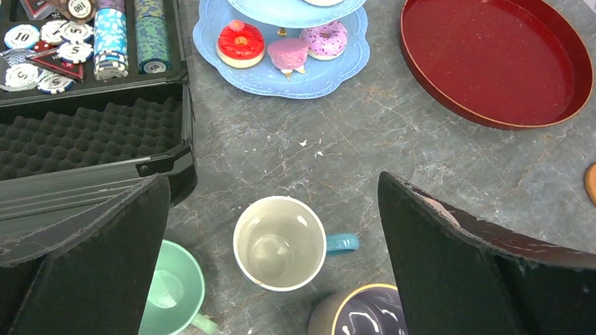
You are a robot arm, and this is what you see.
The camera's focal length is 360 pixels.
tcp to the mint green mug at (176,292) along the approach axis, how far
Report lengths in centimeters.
2.9 centimeters ahead.
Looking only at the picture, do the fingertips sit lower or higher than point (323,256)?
The fingertips are higher in the picture.
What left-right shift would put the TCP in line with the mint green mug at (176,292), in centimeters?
9.9 centimeters left.
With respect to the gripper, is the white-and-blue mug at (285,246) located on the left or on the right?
Right for the white-and-blue mug at (285,246).
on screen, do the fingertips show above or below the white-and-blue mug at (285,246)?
The fingertips appear above the white-and-blue mug at (285,246) in the picture.
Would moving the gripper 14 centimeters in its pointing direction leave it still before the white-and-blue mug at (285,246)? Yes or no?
No.
